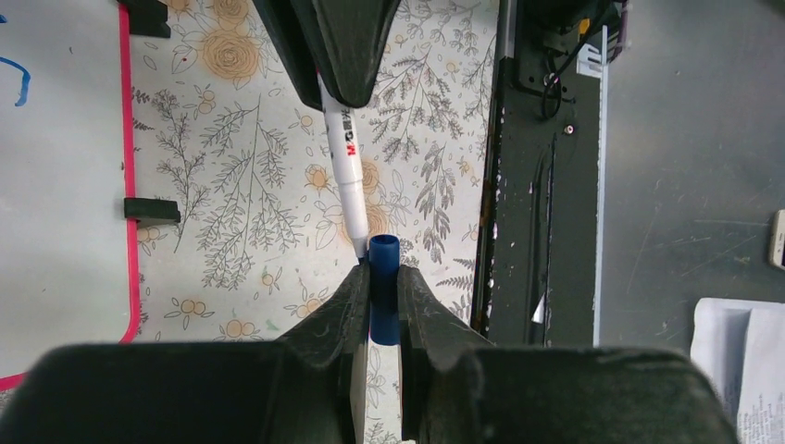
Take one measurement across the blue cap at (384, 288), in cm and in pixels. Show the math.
Real span ≈ 4.0 cm
Edges: (384, 234), (384, 344)
Span in the image = 344 − 234 = 110 px
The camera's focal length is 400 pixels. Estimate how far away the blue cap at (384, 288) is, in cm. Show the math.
Depth = focal length × real span ÷ span in the image = 400 × 4.0 ÷ 110 = 14.5 cm
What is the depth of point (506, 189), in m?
0.382
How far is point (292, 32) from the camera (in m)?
0.122
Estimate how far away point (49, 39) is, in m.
0.226
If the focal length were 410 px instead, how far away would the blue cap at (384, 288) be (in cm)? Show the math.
Depth = focal length × real span ÷ span in the image = 410 × 4.0 ÷ 110 = 14.9 cm
